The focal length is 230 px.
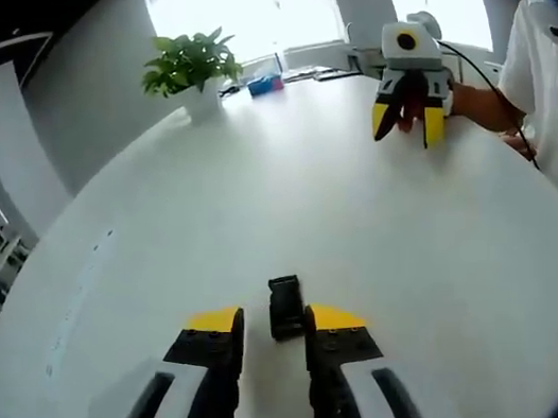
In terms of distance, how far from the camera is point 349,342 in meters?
0.073

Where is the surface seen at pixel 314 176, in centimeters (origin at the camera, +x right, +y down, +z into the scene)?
(3.9, -3.5, 24.3)

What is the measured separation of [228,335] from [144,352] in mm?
108

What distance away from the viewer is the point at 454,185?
0.556 feet

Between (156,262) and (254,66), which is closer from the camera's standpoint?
(156,262)

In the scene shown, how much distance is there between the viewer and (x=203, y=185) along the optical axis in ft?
0.991

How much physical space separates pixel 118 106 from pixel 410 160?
96.25 inches

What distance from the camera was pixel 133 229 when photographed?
26.6cm

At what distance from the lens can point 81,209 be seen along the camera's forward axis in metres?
0.440

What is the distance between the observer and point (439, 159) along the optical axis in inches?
8.05

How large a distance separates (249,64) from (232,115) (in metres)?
1.493

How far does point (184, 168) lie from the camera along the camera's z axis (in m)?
0.379

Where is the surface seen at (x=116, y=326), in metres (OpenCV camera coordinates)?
(-0.148, 0.110, 0.146)

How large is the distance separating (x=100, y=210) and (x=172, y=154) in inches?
8.55

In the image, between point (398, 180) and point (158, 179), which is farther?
point (158, 179)

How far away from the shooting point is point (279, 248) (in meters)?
0.177

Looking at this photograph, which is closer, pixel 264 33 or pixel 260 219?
pixel 260 219

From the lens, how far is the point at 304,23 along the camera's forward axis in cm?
154.5

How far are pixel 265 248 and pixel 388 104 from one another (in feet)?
0.668

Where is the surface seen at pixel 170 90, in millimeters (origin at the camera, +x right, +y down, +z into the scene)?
(-378, -416, 645)

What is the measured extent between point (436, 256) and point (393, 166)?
12.2 centimetres

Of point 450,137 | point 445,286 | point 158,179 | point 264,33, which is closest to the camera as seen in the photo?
point 445,286

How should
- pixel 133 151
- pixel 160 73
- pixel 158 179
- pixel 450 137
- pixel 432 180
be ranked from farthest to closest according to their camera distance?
pixel 133 151 > pixel 160 73 > pixel 158 179 > pixel 450 137 > pixel 432 180
